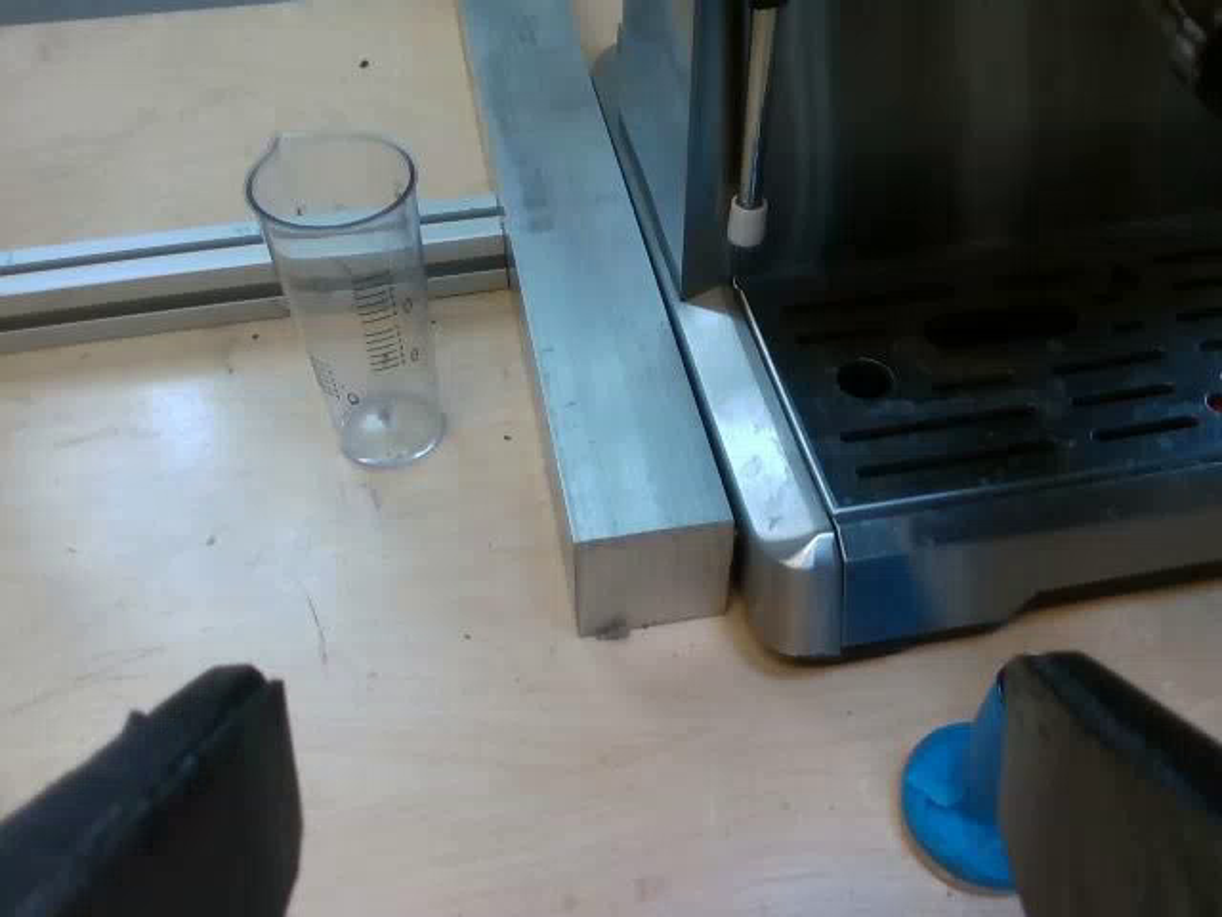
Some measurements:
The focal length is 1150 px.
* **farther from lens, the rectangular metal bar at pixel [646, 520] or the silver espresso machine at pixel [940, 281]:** the silver espresso machine
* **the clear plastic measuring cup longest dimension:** 0.117 metres
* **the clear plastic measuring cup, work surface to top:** 0.114 metres
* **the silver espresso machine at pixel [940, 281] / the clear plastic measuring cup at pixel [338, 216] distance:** 0.211 metres
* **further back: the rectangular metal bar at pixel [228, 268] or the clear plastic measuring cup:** the rectangular metal bar
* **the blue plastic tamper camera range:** 0.331 metres
